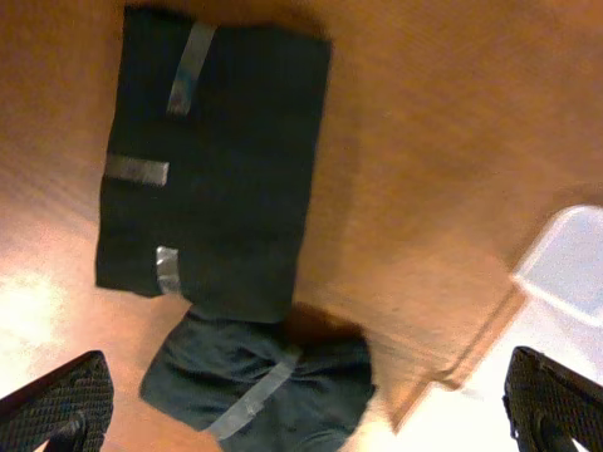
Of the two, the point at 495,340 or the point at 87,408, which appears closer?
the point at 87,408

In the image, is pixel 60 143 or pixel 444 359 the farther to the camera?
pixel 444 359

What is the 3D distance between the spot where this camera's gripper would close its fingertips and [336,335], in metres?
0.227

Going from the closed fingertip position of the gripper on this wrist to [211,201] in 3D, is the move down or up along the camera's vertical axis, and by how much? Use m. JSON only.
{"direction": "up", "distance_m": 0.048}

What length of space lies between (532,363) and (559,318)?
0.855 feet

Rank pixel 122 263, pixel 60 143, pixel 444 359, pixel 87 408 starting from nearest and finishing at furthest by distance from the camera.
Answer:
pixel 87 408
pixel 122 263
pixel 60 143
pixel 444 359

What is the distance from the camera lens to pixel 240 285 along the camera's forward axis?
25.7 centimetres

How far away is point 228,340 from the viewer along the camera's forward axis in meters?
0.286

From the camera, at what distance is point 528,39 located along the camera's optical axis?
25.3 cm

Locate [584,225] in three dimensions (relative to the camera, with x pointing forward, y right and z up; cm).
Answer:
(27.6, 19.7, 0.0)

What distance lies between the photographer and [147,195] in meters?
0.242

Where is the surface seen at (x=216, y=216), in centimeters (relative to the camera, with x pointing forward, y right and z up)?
(24.2, -5.0, 0.5)

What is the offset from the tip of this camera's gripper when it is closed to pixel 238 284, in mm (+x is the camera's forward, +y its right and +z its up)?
(162, -41, -3)

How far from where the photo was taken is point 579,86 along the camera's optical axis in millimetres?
257

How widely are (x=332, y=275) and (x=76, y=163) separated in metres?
0.202

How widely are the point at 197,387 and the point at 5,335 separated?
0.172 metres

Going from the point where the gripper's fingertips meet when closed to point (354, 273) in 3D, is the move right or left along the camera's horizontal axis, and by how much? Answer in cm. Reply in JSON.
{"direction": "right", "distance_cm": 3.8}

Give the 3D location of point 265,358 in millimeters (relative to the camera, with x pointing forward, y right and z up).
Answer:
(292, -25, -95)

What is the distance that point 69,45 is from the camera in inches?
10.83

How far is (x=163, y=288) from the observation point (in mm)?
264

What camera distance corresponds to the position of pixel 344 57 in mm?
264

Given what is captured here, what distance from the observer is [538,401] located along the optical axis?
81 millimetres

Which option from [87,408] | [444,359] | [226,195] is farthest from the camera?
[444,359]

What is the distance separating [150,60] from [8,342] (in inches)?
10.51

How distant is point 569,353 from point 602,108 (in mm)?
180

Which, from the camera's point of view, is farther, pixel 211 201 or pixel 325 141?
pixel 325 141

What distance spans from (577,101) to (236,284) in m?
0.251
